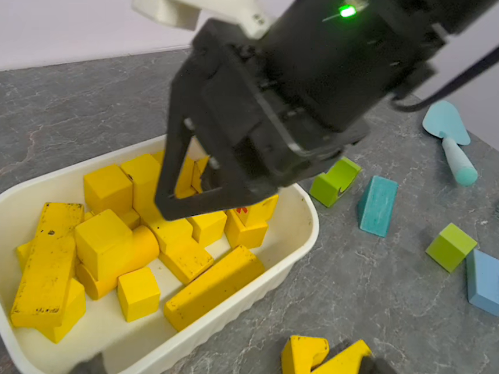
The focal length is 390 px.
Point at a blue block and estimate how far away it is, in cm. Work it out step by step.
Position in the image: (483, 266)
Opposite edges: (485, 253), (488, 312)
Apparent size = sqrt((488 - 485)**2 + (312 - 253)**2) = 59 px
Actual size ~ 5.7 cm
Depth = focal length * actual size / apparent size = 390 * 5.7 / 59 = 37.7 cm
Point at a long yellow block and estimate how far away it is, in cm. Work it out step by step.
Position in the image: (238, 269)
Opposite edges: (167, 318), (254, 256)
Apparent size = sqrt((254 - 167)**2 + (318 - 256)**2) = 107 px
Actual size ~ 8.8 cm
Depth = focal length * actual size / apparent size = 390 * 8.8 / 107 = 32.1 cm
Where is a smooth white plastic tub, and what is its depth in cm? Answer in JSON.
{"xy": [14, 210], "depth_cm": 29.4}
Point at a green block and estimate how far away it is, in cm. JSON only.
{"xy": [452, 246], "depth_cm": 39.3}
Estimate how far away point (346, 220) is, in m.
0.43
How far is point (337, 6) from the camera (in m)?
0.14
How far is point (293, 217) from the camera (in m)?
0.35
